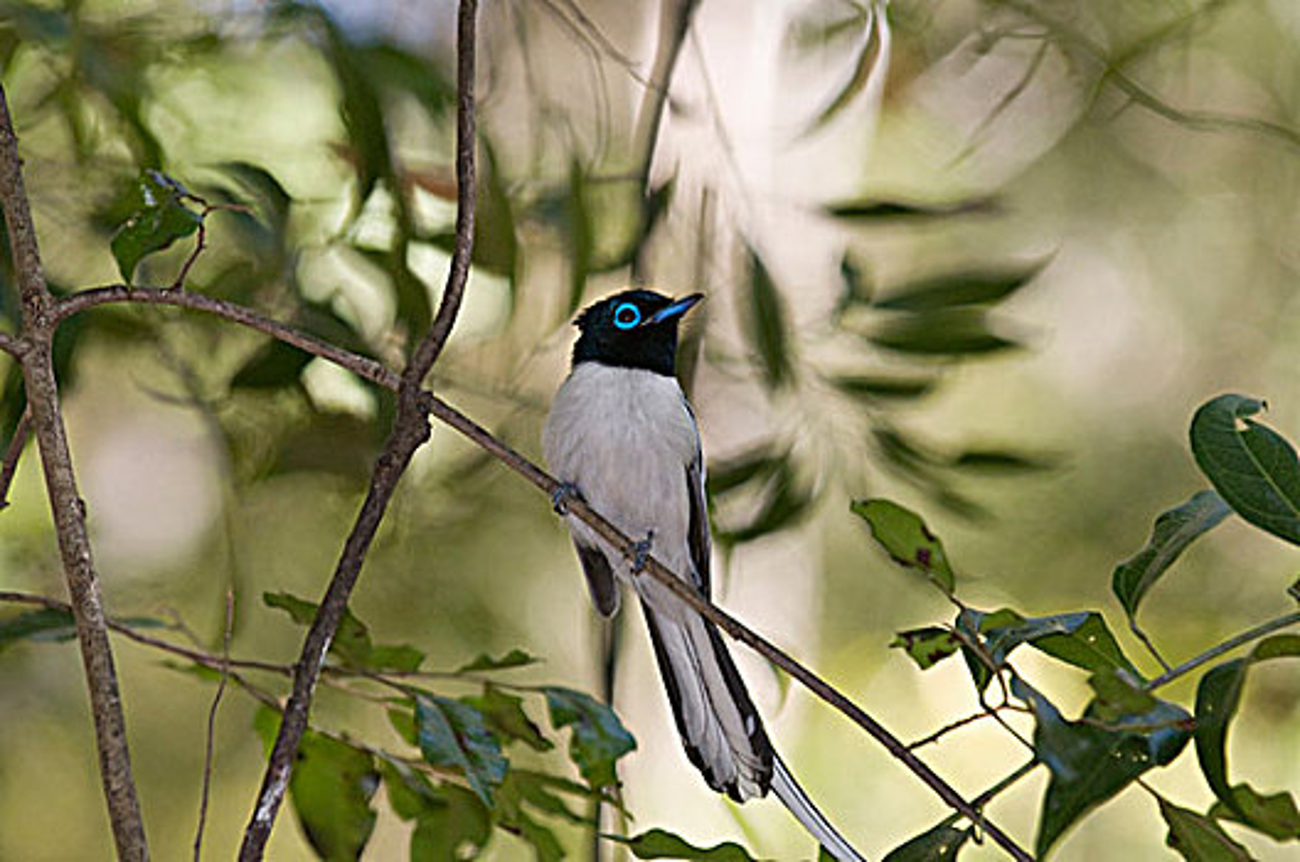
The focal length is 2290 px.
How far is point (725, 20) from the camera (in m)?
1.01
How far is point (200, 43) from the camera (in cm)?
86.2
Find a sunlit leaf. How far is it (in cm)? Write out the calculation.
Position in the image: (958, 289)
Edge pixels: (875, 304), (1040, 272)
Apparent size = sqrt((1040 - 875)**2 + (304 - 272)**2) = 168 px
True size ~ 6.0 cm
Distance from the camera = focal length * true size / apparent size = 2290 * 6.0 / 168 = 81.8 cm
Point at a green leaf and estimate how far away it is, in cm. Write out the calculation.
Position in the image: (1047, 639)
Edge pixels: (958, 626), (1126, 656)
Apparent size = sqrt((1126 - 958)**2 + (656 - 626)**2) = 171 px
True size ~ 4.2 cm
Distance from the camera = focal length * true size / apparent size = 2290 * 4.2 / 171 = 56.2 cm
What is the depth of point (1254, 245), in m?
1.12
